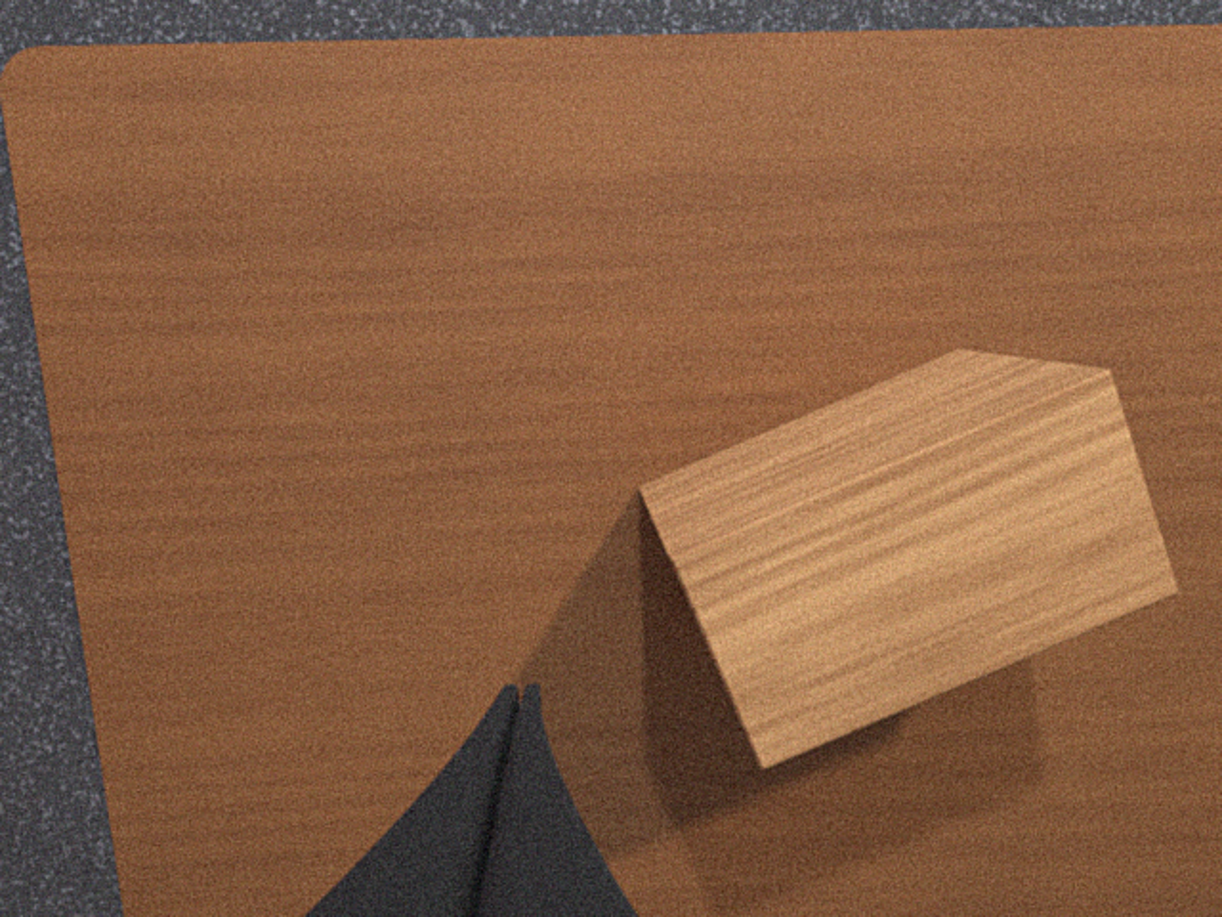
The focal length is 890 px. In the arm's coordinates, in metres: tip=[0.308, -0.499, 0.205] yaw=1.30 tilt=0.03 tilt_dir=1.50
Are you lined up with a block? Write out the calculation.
Block: at (909, 541)
Spot straight below the gripper: (540, 492)
Gap right in the picture ≈ 0.091 m
Gap up in the picture ≈ 0.002 m
Picture right, in the arm's axes = (cos(yaw), sin(yaw)) = (cos(1.30), sin(1.30)) = (0.267, 0.964)
Picture up, in the arm's axes = (-sin(yaw), cos(yaw)) = (-0.964, 0.267)
Move = gap right · picture right + gap up · picture up = 0.091 · (0.267, 0.964) + 0.002 · (-0.964, 0.267) = (0.022, 0.088) m
Goal = tip + move = (0.308, -0.499) + (0.022, 0.088) = (0.330, -0.411) m
Length of the move = √(0.022² + 0.088²) = 0.091 m
Lined up (within 0.02 m)? 0.091 ≥ 0.02, so no
